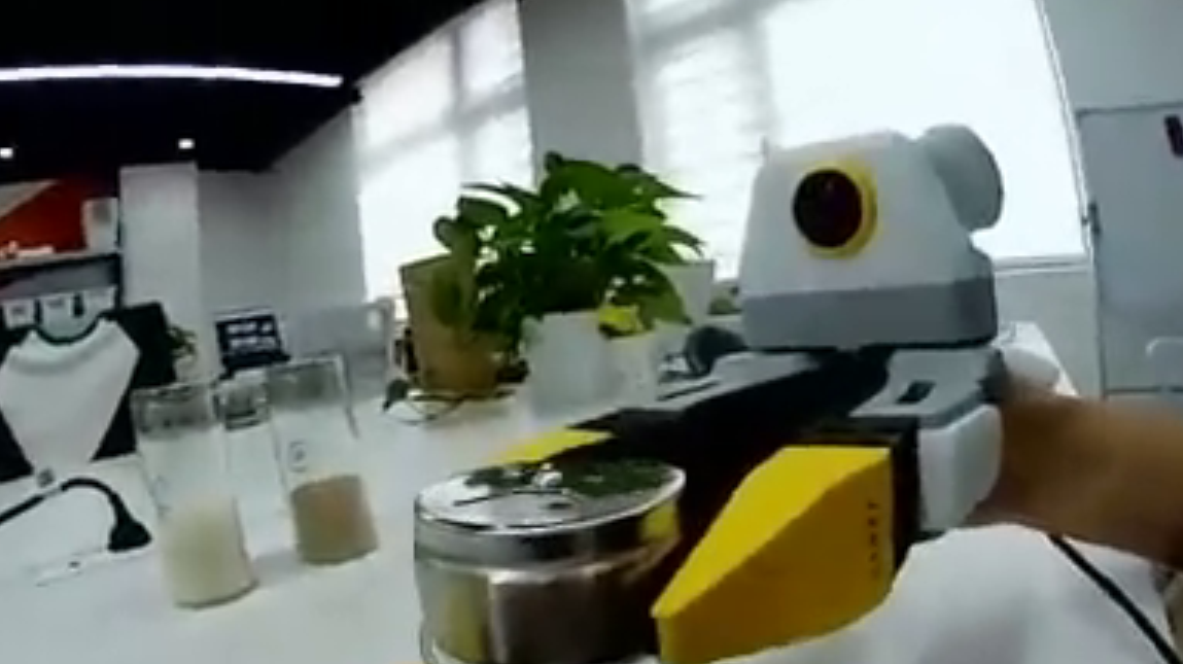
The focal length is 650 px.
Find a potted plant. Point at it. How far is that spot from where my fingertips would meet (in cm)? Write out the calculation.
Where the fingertips would meet: at (570, 642), depth ~ 12.4 cm
Potted plant: at (551, 254), depth ~ 86.5 cm
Forward = object depth - fingertip depth = 86.5 - 12.4 = 74.1 cm
Right of the fingertips ~ -4.0 cm
Down from the fingertips ~ -23.5 cm
Distance = sqrt(forward**2 + right**2 + down**2) = sqrt(74.1**2 + (-4.0)**2 + (-23.5)**2) = 77.8 cm
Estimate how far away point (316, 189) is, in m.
4.56
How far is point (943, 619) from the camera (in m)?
0.23
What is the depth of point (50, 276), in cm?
352.6
